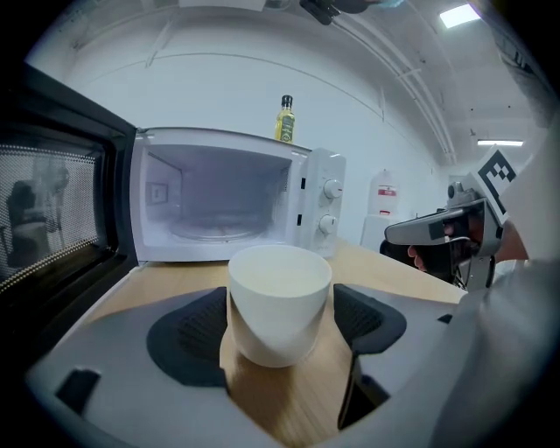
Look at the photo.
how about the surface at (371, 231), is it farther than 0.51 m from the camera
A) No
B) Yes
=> B
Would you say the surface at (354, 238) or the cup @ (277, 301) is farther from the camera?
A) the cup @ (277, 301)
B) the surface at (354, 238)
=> B
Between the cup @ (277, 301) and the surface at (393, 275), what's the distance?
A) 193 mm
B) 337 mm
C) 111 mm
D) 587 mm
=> B
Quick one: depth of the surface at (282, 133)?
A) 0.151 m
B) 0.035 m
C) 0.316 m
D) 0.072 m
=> C
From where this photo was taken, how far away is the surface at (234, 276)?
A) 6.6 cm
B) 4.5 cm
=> A
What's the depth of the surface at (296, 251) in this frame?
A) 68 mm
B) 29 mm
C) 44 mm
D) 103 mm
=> D
